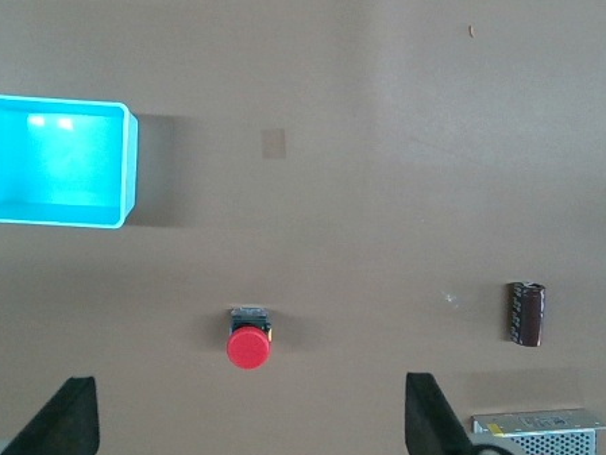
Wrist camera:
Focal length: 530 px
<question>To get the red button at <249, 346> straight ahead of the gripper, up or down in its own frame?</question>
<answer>Shift down.</answer>
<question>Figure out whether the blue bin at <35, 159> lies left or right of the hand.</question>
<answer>Should be left.</answer>
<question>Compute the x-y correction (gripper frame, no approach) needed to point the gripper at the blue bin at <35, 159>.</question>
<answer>Shift 23.6 cm left and 6.0 cm up.</answer>
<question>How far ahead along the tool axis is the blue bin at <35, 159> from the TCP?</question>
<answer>35.1 cm ahead.</answer>
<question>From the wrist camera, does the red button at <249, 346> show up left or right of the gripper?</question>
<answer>Pretty sure it's left.</answer>
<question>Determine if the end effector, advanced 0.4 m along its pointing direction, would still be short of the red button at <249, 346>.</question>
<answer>No.</answer>
